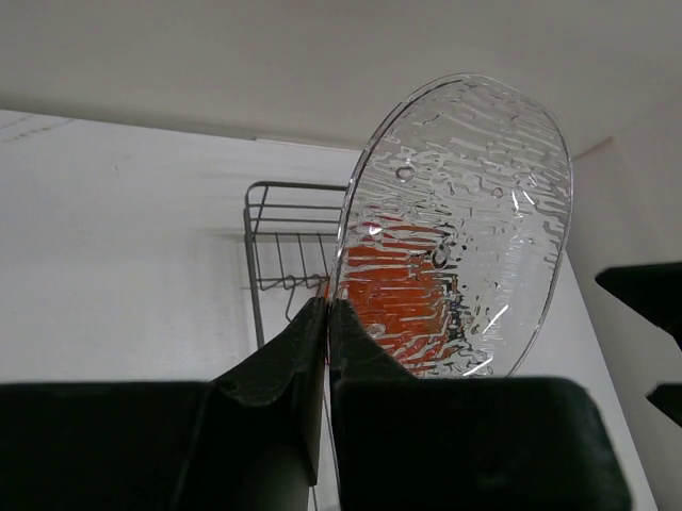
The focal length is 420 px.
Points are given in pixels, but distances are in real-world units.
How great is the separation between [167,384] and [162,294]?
47.2cm

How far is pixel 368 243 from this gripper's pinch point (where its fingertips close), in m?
0.03

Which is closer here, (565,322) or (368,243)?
(368,243)

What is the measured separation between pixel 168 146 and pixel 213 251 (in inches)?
6.00

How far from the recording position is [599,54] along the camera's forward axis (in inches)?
22.38

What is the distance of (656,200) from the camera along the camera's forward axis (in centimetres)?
74.0

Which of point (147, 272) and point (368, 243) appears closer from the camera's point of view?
point (368, 243)

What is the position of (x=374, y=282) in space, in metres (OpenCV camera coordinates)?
(0.011, 0.008, 0.158)

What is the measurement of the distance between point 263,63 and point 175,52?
96 millimetres

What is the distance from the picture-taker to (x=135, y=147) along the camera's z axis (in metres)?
0.51

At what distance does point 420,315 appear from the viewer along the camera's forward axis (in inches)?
6.75

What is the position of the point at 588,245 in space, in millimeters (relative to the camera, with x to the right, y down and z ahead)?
(503, -33, 851)

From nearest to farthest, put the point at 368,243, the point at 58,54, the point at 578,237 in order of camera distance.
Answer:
1. the point at 368,243
2. the point at 58,54
3. the point at 578,237

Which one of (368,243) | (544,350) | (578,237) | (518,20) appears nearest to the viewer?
(368,243)

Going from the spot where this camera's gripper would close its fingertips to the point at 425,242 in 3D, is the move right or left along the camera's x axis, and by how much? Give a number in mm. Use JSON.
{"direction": "right", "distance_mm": 39}

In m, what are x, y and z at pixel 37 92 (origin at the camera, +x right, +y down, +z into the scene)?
(-0.342, -0.189, 0.460)

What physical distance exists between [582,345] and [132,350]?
746 millimetres

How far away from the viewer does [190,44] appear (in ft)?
1.44

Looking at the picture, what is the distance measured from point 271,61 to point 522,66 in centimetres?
34.1

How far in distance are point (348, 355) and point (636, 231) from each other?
0.88 m

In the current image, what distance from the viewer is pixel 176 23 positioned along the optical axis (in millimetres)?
413

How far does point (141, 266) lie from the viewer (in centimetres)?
46.6

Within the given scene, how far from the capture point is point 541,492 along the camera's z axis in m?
0.03

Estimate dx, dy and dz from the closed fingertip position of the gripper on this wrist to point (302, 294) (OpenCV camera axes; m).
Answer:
(-0.049, 0.027, 0.395)

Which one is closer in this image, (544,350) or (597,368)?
(544,350)

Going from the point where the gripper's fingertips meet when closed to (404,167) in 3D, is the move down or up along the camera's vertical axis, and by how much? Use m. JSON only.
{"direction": "up", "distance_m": 0.052}

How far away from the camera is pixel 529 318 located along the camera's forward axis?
8.08 inches
